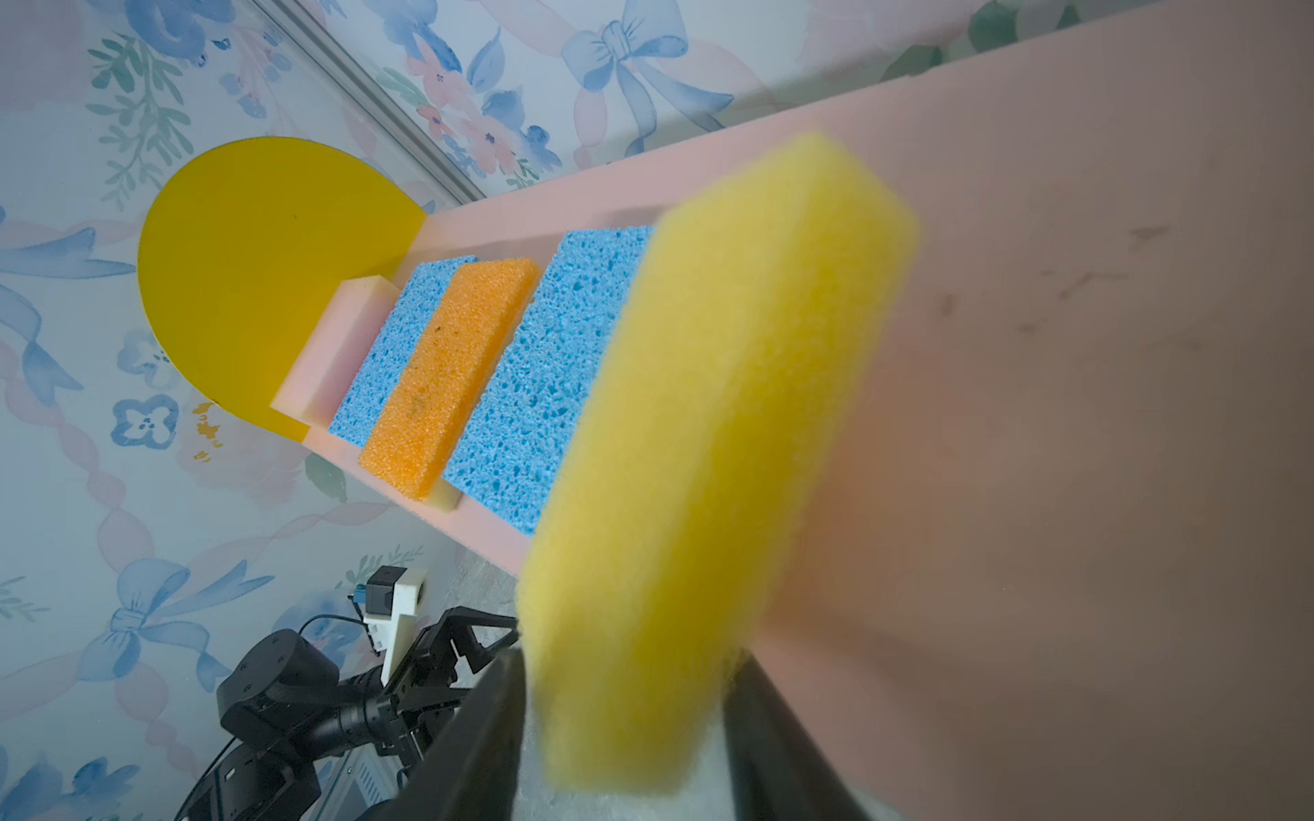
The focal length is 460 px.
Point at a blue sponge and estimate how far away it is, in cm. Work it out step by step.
Position in the image: (504, 463)
Edge pixels: (487, 506), (597, 231)
Apparent size = sqrt((597 - 487)**2 + (506 - 231)**2) = 296 px
Physical size ~ 11.9 cm
Depth = focal length * physical size / apparent size = 460 * 11.9 / 296 = 18.5 cm
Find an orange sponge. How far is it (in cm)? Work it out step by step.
Position in the image: (490, 292)
Edge pixels: (390, 484), (506, 260)
Apparent size = sqrt((506 - 390)**2 + (484 - 260)**2) = 252 px
Physical size ~ 11.4 cm
Depth = focal length * physical size / apparent size = 460 * 11.4 / 252 = 20.8 cm
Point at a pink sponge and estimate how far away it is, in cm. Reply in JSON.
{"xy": [326, 366], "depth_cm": 29.3}
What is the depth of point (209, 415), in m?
0.570
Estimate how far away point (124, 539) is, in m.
0.532
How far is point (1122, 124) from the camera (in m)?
0.116
